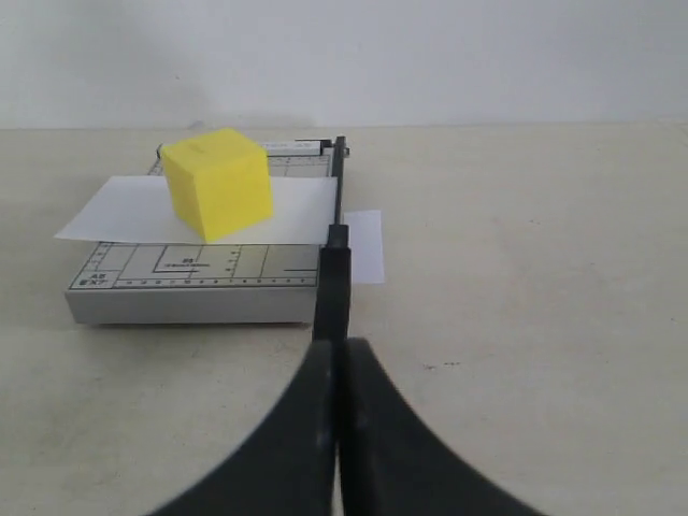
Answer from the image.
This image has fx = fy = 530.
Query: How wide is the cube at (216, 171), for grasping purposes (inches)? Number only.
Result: 3.3
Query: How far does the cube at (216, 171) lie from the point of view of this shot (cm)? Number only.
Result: 37.8
